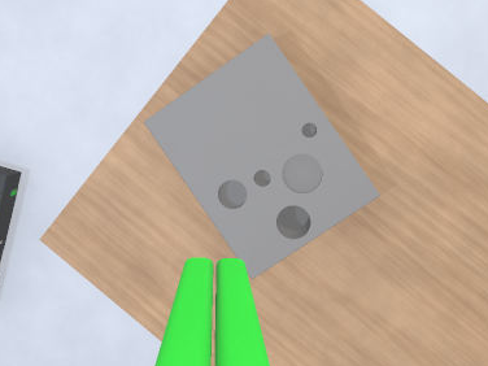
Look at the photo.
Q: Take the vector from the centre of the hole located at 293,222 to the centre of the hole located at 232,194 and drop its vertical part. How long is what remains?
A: approx. 5 centimeters
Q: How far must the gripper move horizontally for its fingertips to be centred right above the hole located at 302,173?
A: approx. 3 centimeters
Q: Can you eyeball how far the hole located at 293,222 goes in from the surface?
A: approx. 4 centimeters
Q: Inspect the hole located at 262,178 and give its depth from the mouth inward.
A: approx. 2 centimeters
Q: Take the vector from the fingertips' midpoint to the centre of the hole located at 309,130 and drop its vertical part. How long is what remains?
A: approx. 4 centimeters
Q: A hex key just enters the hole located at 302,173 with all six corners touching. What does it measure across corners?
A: approx. 3 centimeters
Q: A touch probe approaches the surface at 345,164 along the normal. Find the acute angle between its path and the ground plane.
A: approx. 90°
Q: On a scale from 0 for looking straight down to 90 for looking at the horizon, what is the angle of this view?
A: approx. 8°
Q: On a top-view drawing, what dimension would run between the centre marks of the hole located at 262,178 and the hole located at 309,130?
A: approx. 5 centimeters
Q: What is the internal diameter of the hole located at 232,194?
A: approx. 2 centimeters
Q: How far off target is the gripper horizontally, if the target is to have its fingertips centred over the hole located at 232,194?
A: approx. 4 centimeters
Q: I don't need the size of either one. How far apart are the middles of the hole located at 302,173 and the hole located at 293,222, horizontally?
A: approx. 4 centimeters
